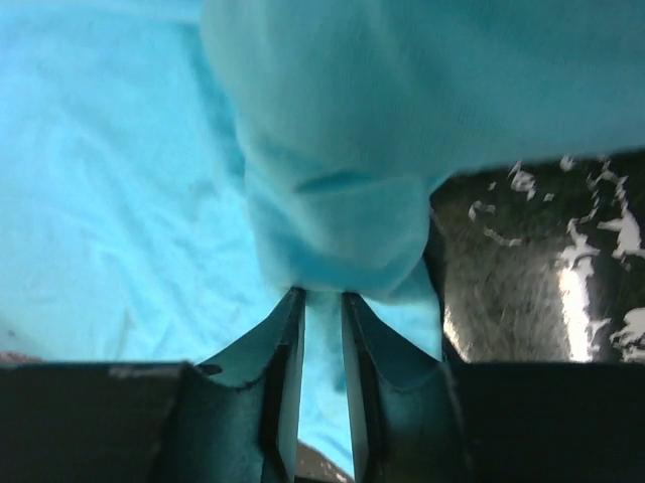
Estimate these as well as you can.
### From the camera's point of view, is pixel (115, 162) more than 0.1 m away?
yes

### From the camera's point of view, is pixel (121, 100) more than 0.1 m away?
yes

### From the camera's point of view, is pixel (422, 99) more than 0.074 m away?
yes

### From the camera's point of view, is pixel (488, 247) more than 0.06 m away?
yes

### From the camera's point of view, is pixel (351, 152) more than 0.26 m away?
no

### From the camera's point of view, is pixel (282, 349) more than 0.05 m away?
yes

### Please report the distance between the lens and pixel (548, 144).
~0.108 m

